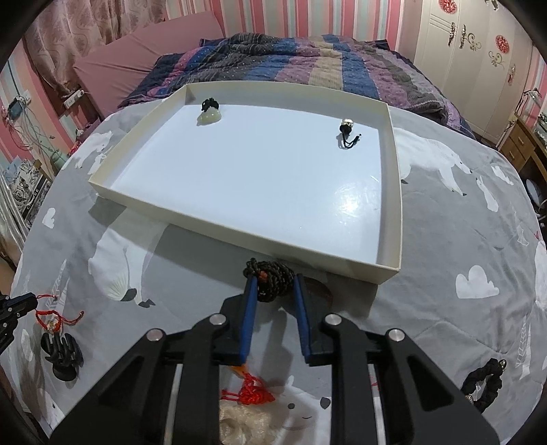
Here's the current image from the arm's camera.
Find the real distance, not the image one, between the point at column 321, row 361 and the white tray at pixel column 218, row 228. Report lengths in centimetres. about 10.9 centimetres
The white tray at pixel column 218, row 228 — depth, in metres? about 0.144 metres
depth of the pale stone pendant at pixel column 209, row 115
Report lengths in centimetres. about 25.7 centimetres
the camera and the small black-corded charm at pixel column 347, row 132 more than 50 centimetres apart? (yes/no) no
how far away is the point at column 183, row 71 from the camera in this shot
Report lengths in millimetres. about 1072 millimetres
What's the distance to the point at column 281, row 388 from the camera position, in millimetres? about 112 millimetres
